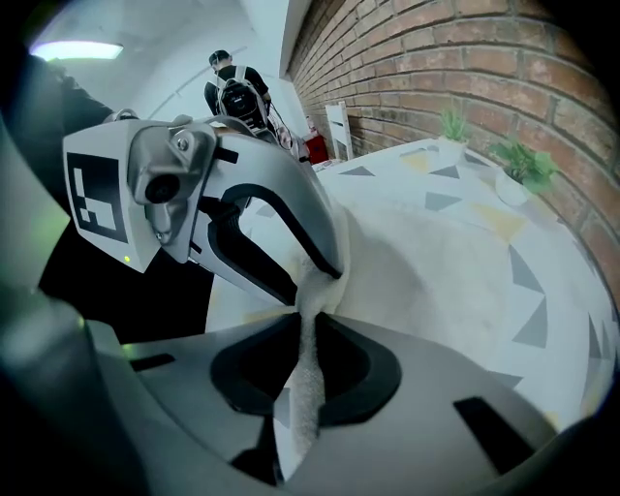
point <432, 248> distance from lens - 0.13 meters
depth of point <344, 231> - 0.18 meters
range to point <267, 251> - 0.22 meters
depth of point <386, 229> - 0.17 meters
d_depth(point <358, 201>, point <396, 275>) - 0.08 meters
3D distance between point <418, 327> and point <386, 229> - 0.11 meters
